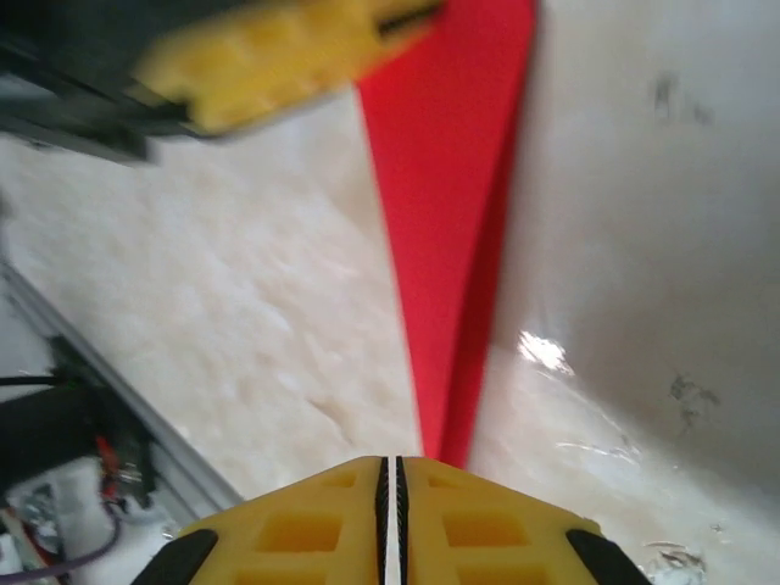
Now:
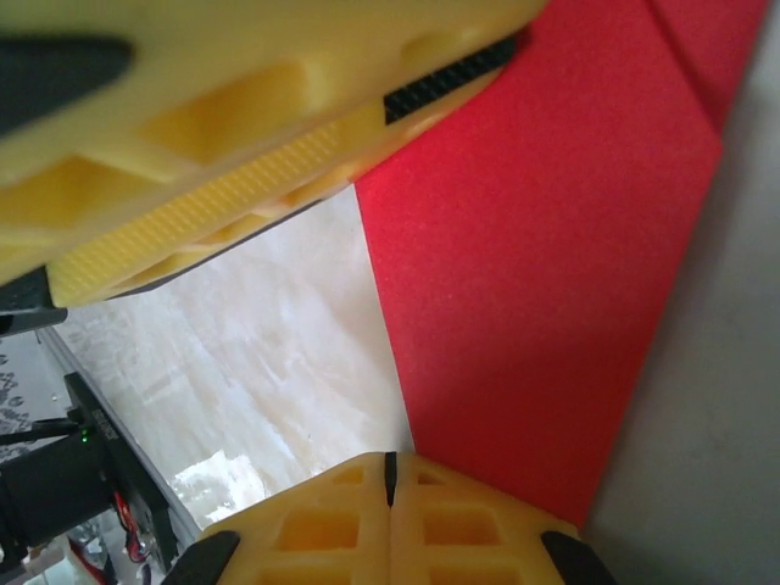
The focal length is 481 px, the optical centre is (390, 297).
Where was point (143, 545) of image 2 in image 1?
[120, 484]
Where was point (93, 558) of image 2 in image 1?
[45, 541]
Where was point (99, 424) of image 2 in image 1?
[85, 375]
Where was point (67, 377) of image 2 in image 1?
[50, 339]
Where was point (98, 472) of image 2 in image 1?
[83, 417]
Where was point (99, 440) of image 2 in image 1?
[85, 388]
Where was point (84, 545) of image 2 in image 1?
[36, 527]
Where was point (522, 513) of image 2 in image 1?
on the gripper
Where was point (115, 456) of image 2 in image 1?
[102, 400]
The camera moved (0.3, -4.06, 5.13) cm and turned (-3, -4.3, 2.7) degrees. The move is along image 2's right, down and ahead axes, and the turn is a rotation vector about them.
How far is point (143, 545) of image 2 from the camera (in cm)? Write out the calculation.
Match in image 1: (120, 484)
Lens distortion: small
Corrected for the turn = (120, 484) rotated by (3, 4.3, -2.7) degrees = (178, 460)
Parallax in y = 460 - 545 = -85 px
Pixels from centre = 460 - 297 = 163 px
Depth = (focal length × move down - pixels from centre × move ahead) / parallax = (481 × (-4.06) - 163 × 5.13) / (-85) = (-1952.86 - 836.19) / (-85) = -2789.05 / (-85) = 32.8 cm
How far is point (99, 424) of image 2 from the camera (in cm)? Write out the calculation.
Match in image 1: (85, 375)
Lens distortion: small
Corrected for the turn = (85, 375) rotated by (3, 4.3, -2.7) degrees = (139, 359)
Parallax in y = 359 - 424 = -65 px
Pixels from centre = 359 - 297 = 62 px
Depth = (focal length × move down - pixels from centre × move ahead) / parallax = (481 × (-4.06) - 62 × 5.13) / (-65) = (-1952.86 - 318.06) / (-65) = -2270.92 / (-65) = 34.9 cm
